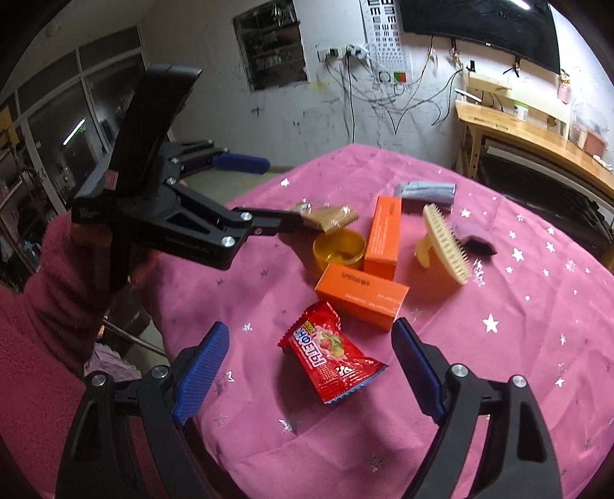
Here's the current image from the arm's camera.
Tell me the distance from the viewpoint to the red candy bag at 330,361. 10.9 cm.
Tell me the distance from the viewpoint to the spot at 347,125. 144.8 cm.
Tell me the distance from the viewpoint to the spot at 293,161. 192.8 cm.
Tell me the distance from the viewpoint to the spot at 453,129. 105.7 cm.
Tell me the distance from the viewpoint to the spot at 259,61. 132.5 cm.
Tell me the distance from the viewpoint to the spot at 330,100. 136.1 cm.
